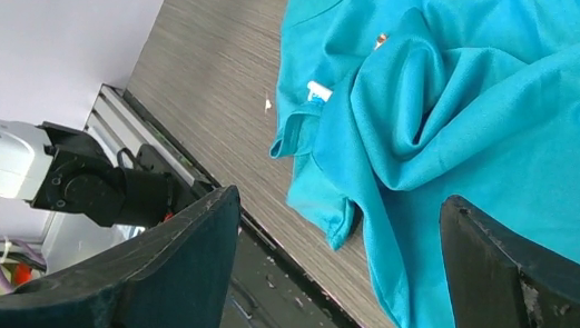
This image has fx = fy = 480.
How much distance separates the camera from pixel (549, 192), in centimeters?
27.3 cm
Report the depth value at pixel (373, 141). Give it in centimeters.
31.9 cm
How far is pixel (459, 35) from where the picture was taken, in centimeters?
33.1 cm
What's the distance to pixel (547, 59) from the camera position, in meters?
0.249 m
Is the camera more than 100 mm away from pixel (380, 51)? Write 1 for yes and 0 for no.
1
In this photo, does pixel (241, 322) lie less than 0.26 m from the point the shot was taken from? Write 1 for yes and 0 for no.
0
